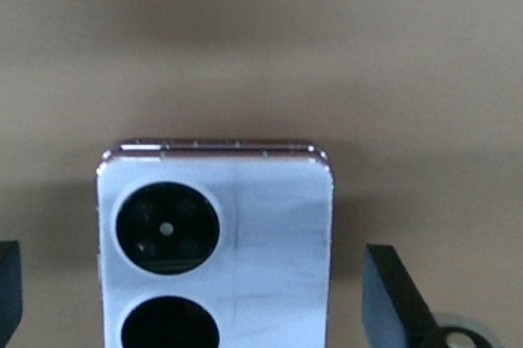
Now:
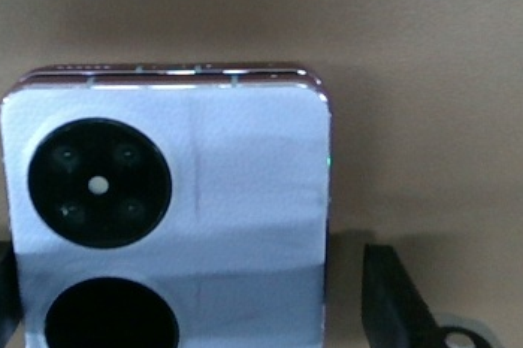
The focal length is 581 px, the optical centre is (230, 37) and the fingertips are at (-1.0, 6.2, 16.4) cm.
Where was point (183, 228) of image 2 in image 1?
[225, 261]
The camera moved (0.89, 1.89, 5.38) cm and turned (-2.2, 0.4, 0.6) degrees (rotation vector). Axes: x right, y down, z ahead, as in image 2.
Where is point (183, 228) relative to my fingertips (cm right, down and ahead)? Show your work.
Match in image 1: (225, 261)
Lens distortion: small
Without the rotation = (225, 261) rotated by (2.2, -0.4, -0.6) degrees = (223, 236)
Disparity in x = 223 − 183 = 40 px
Pixels from centre = 223 − 230 = -7 px
Depth = (focal length × move right − pixels from centre × move ahead) / disparity = (581 × 0.89 − (-7) × 5.38) / 40 = (517.09 − (-37.66)) / 40 = 554.75 / 40 = 13.9 cm
Right of the camera = (x − centre x) × depth / focal length = (183 − 230) × 13.9 / 581 = -1.1 cm
Down from the camera = (y − centre y) × depth / focal length = (228 − 37) × 13.9 / 581 = 4.6 cm
Offset = (right, down, depth) − fingertips = (-1.1, 4.6, 13.9) − (-1.0, 6.2, 16.4) = (-0.1, -1.6, -2.5) cm
Between the fingers? no
